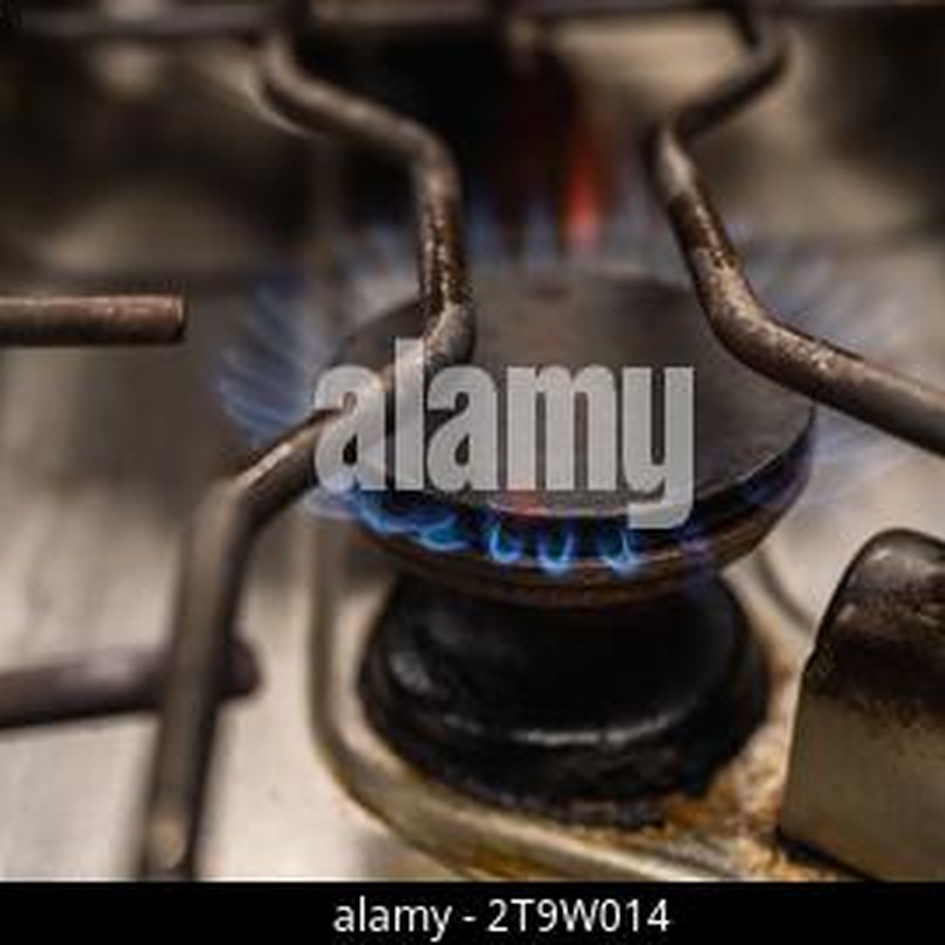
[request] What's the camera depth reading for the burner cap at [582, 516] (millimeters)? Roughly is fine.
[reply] 461 mm
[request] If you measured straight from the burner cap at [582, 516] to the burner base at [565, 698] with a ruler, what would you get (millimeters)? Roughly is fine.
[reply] 70 mm
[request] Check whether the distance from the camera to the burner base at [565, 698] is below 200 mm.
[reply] no
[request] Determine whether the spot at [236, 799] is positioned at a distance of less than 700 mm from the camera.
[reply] yes
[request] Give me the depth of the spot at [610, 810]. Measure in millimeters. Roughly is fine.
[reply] 521 mm
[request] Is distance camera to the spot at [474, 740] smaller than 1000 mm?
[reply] yes
